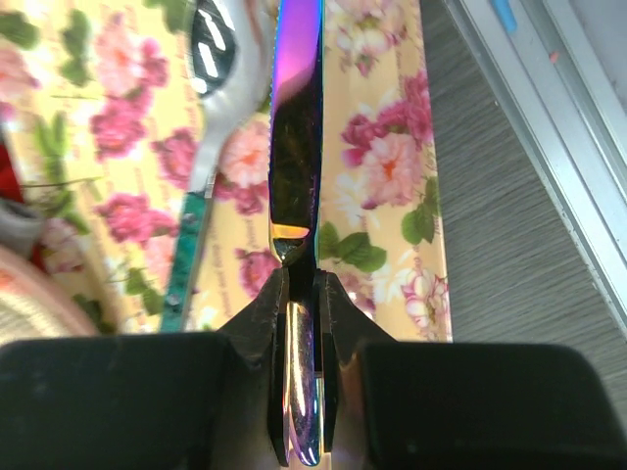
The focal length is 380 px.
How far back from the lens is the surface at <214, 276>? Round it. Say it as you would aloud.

Twenty centimetres

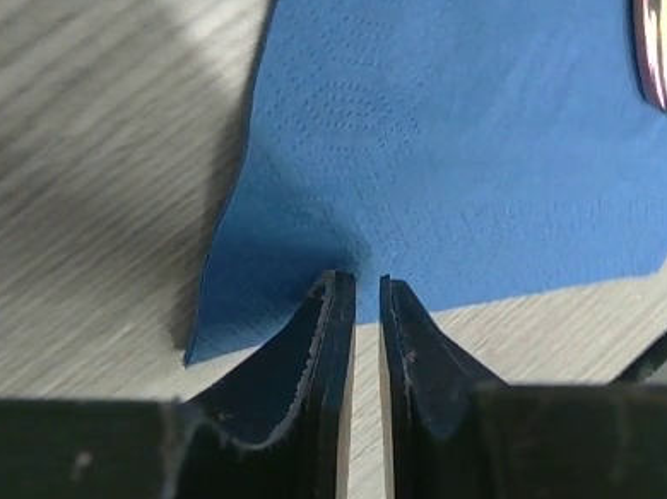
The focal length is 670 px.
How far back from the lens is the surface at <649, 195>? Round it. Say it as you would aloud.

Twenty-two centimetres

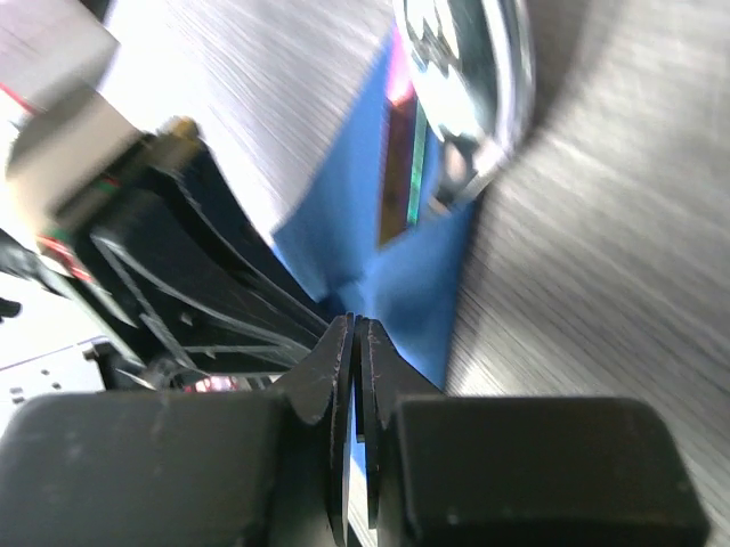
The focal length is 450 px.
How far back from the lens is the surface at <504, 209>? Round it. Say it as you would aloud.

Twelve centimetres

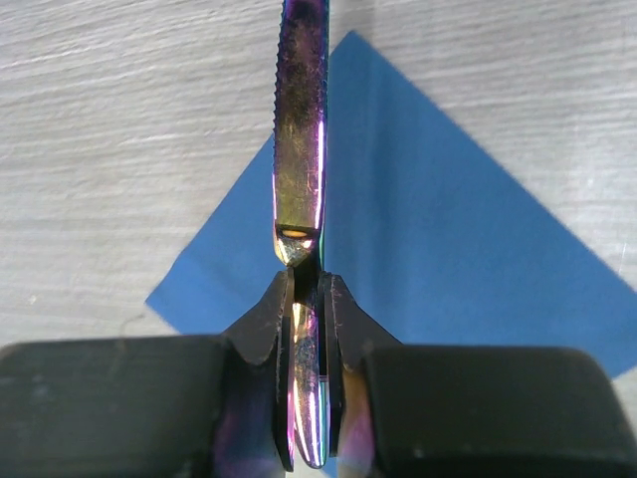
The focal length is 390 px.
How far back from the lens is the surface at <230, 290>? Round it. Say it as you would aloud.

Twenty-three centimetres

